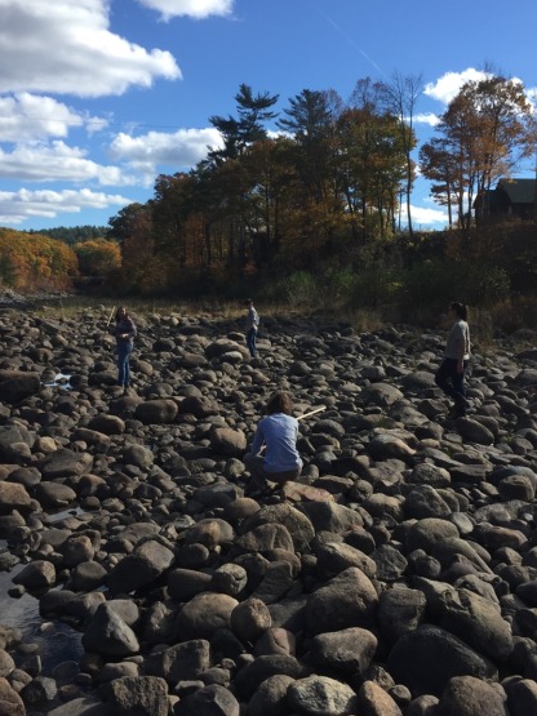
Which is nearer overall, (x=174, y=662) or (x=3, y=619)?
(x=174, y=662)

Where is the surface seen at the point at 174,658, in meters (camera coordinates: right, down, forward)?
(-0.60, 1.92, 4.38)

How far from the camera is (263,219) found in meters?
51.1

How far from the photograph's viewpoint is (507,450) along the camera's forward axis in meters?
9.03

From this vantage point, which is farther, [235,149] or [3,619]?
[235,149]

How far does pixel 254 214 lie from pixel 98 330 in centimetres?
2855

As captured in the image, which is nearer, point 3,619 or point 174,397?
point 3,619

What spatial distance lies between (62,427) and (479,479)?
19.4 ft

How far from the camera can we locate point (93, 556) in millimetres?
6034

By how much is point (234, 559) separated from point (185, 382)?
8613mm

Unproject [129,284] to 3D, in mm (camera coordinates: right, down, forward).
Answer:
(-13349, -7078, 66484)

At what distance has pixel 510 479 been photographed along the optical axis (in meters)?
7.32

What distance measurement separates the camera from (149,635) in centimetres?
484

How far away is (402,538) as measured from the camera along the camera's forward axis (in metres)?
5.91

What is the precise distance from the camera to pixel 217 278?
51.4m

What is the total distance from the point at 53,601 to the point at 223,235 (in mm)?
53930

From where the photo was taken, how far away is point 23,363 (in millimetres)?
15924

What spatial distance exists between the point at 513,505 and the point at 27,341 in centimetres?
1592

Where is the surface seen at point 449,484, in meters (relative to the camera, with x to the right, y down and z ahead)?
(1.98, 1.38, 7.50)

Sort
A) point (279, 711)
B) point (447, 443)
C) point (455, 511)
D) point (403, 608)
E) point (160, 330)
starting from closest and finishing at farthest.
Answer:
point (279, 711) < point (403, 608) < point (455, 511) < point (447, 443) < point (160, 330)

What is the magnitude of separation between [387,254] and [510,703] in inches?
1517

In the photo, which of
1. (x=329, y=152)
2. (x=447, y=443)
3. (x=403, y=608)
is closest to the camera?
(x=403, y=608)

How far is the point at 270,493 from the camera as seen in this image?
7207mm
